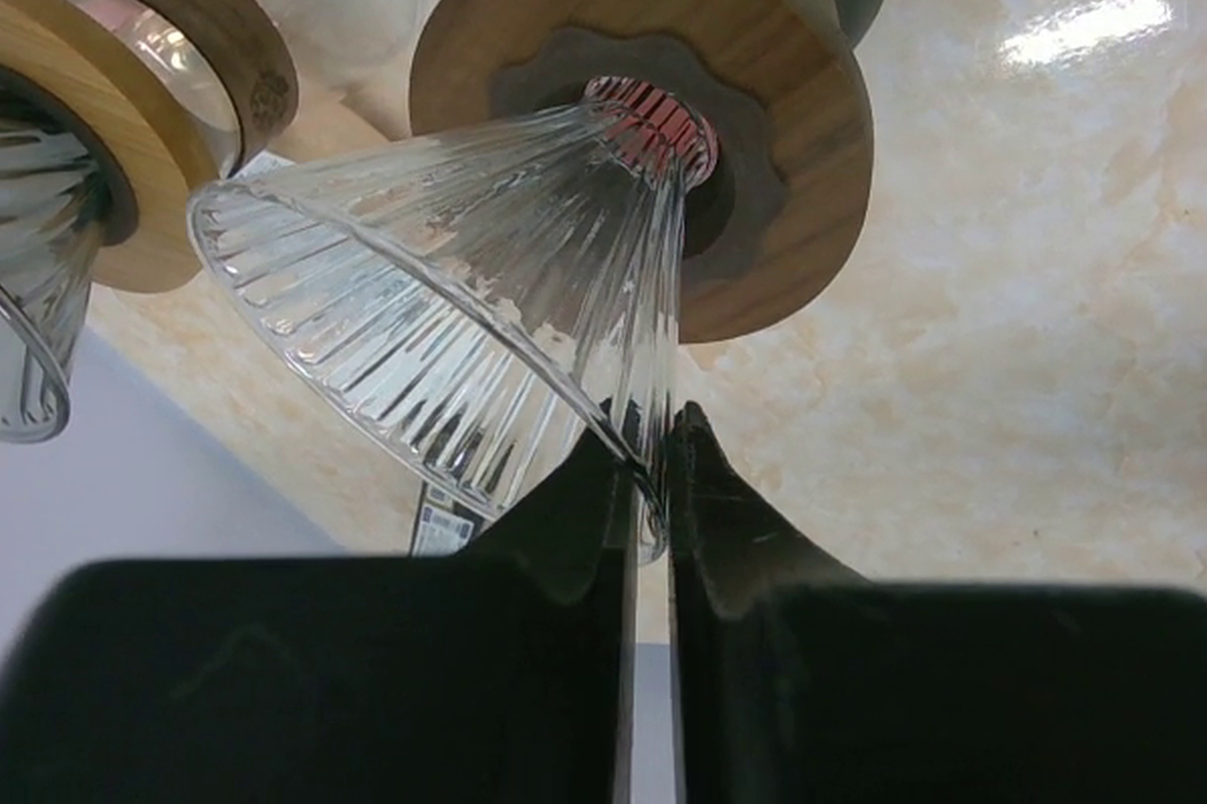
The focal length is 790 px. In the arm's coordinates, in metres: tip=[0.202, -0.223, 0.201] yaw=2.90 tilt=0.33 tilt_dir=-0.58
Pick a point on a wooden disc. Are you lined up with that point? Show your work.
Wooden disc: pixel (47, 41)
Spot straight below the gripper: (712, 281)
Offset right in the image ≈ -0.163 m
Offset up in the image ≈ 0.039 m
Image right, in the arm's axes = (cos(yaw), sin(yaw)) = (cos(2.90), sin(2.90)) = (-0.971, 0.239)
Image up, in the arm's axes = (-sin(yaw), cos(yaw)) = (-0.239, -0.971)
Move = offset right * image right + offset up * image up = -0.163 * (-0.971, 0.239) + 0.039 * (-0.239, -0.971) = (0.149, -0.077) m
New position = tip + move = (0.202, -0.223) + (0.149, -0.077) = (0.351, -0.300) m
Distance to move = sqrt(0.149^2 + (-0.077)^2) = 0.168 m
Lined up (within 0.02 m)? 0.168 >= 0.02, so no
